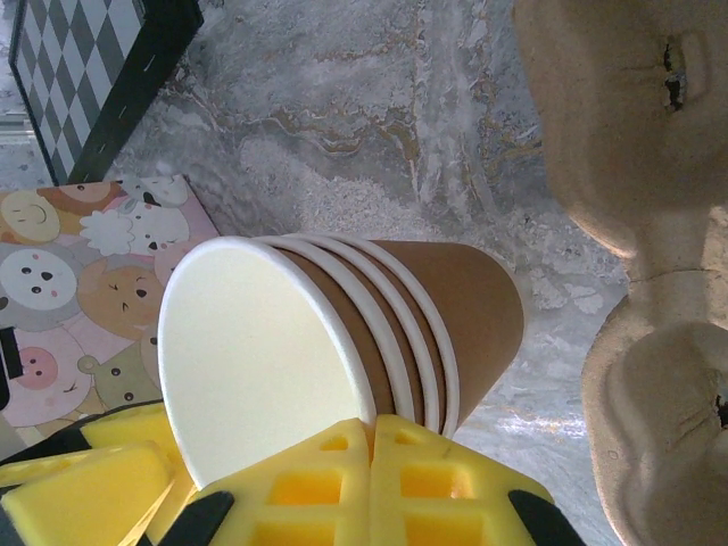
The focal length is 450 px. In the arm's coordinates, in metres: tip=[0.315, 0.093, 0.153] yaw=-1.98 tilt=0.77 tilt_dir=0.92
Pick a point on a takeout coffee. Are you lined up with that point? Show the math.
Takeout coffee: pixel (263, 364)
Where the gripper would land if lowered straight down: (430, 400)
Error right in the image ≈ -0.070 m
Error up in the image ≈ -0.014 m (as if seen from straight overhead; perspective puts the point's pixel above the landing spot)
Image right, in the arm's axes = (cos(yaw), sin(yaw)) = (cos(-1.98), sin(-1.98)) = (-0.398, -0.917)
Image up, in the arm's axes = (-sin(yaw), cos(yaw)) = (0.917, -0.398)
Move = error right · image right + error up · image up = -0.070 · (-0.398, -0.917) + (-0.014) · (0.917, -0.398) = (0.015, 0.070) m
Goal = tip + move = (0.315, 0.093) + (0.015, 0.070) = (0.330, 0.163) m
Distance to move = √(0.015² + 0.070²) = 0.072 m
Lined up (within 0.02 m)? 0.072 ≥ 0.02, so no
